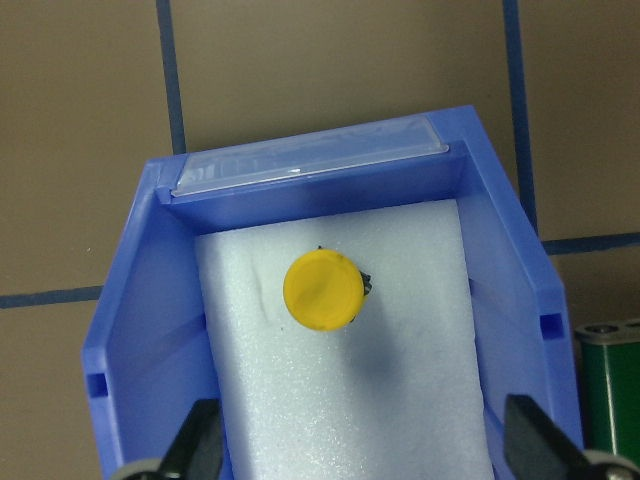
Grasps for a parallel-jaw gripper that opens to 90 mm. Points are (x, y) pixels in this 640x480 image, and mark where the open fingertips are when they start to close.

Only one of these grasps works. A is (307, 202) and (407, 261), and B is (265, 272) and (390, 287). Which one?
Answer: B

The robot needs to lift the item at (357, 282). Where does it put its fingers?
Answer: [[278, 254], [377, 312]]

